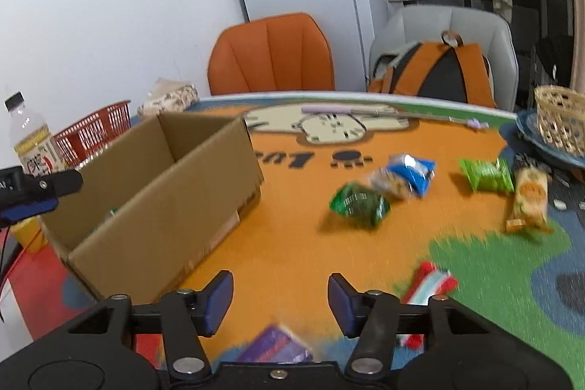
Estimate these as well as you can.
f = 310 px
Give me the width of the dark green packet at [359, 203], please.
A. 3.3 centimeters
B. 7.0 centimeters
A

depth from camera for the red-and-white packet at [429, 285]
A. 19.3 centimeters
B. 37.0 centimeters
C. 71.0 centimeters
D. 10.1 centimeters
A

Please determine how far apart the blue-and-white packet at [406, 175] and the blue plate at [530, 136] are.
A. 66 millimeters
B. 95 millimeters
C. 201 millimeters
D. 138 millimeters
C

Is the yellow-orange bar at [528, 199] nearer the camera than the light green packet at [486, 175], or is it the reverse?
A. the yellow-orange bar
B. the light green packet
A

